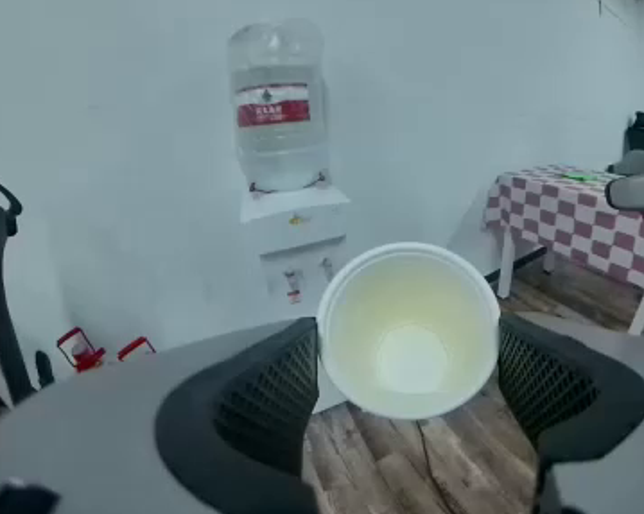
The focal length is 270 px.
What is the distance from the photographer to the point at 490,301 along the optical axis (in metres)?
0.08

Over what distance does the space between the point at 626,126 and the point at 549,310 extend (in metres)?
2.45

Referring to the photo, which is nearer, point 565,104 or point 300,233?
point 300,233

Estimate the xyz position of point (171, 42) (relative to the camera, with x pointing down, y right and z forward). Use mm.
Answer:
(-591, -498, 643)

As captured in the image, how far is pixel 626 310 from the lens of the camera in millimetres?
929

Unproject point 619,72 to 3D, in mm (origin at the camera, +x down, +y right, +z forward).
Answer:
(-1584, 2650, 1095)

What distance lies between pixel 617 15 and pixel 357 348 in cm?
346.5

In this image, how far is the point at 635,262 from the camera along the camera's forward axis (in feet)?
1.81

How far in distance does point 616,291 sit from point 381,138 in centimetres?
169.8

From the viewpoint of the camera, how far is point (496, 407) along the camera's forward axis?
86.5cm

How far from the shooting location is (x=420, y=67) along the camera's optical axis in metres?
0.83

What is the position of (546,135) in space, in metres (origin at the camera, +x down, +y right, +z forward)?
(-0.692, 1.324, 1.135)

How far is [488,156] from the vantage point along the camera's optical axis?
3.559 feet

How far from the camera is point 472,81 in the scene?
0.90m

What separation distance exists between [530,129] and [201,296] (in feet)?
5.83

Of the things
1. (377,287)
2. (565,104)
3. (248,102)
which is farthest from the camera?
(565,104)

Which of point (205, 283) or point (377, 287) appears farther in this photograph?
point (205, 283)

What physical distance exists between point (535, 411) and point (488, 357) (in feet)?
0.08

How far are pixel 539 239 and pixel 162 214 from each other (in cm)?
147.1

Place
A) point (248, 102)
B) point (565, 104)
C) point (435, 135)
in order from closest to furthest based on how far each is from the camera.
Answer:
1. point (248, 102)
2. point (435, 135)
3. point (565, 104)

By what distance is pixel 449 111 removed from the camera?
3.088 feet

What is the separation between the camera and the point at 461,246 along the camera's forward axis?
4.168ft

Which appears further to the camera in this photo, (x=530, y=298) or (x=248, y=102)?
(x=530, y=298)
